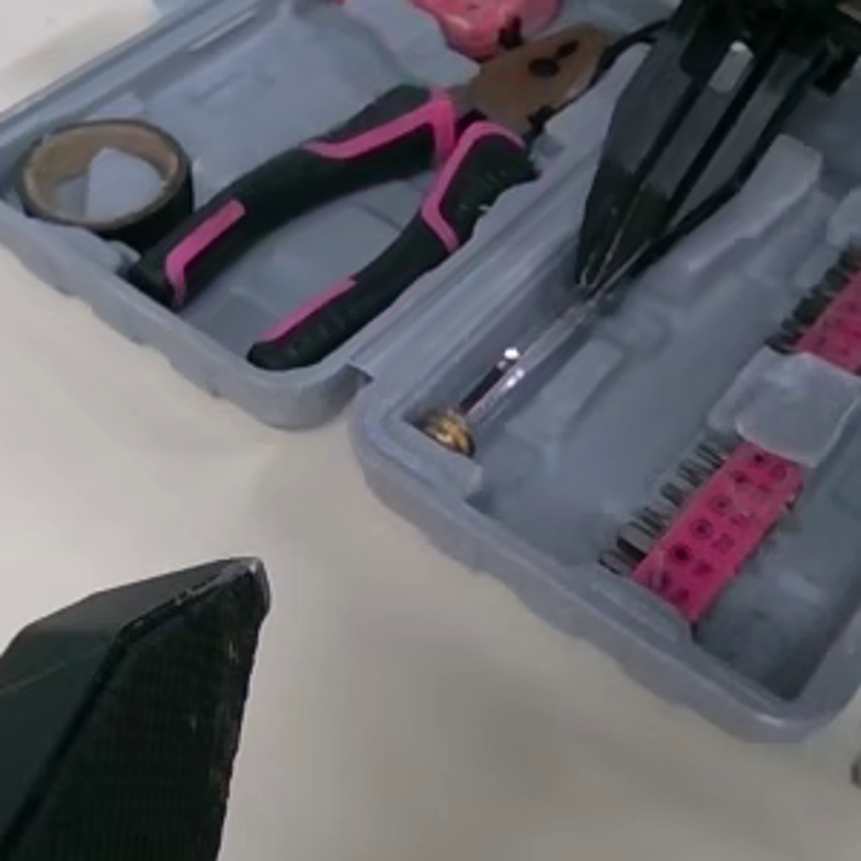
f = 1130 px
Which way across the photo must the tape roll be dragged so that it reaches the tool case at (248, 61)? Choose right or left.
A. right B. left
A
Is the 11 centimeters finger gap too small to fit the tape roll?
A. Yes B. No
B
